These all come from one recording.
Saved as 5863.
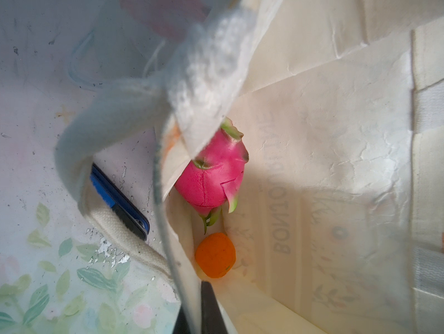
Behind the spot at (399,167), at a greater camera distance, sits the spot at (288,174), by 57mm.
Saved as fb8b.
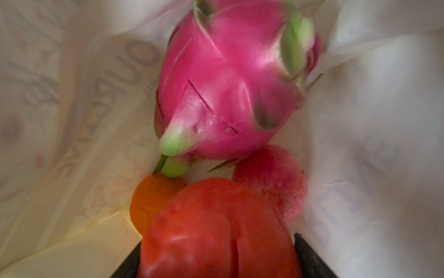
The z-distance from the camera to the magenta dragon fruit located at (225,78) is 82mm.
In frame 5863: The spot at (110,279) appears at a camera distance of 269mm.
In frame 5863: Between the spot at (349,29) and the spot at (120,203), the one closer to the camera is the spot at (349,29).
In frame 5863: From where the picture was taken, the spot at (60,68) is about 233mm away.
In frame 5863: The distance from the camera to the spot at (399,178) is 223mm.
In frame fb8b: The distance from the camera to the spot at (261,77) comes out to 81mm.
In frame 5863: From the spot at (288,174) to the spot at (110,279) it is 314mm.
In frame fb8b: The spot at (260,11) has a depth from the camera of 81mm.
